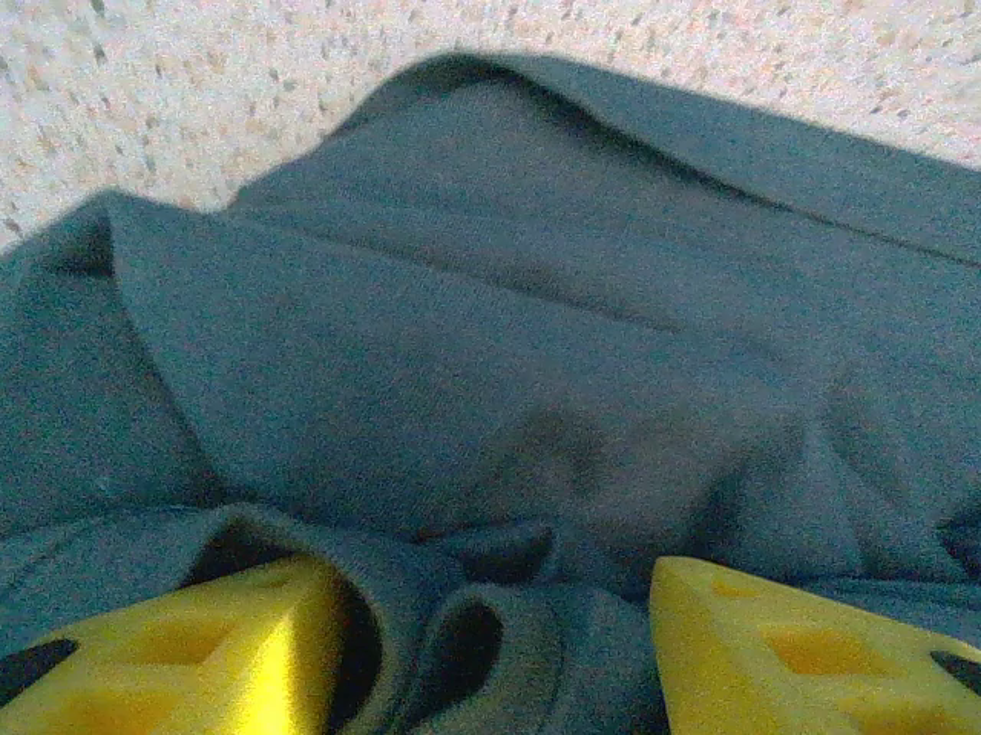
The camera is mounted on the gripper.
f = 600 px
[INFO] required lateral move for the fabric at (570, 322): right
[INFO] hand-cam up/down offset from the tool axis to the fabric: up 1.2 in
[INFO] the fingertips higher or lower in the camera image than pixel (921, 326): lower
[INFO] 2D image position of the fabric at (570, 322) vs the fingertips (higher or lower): higher
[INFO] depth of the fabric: 4.3 in
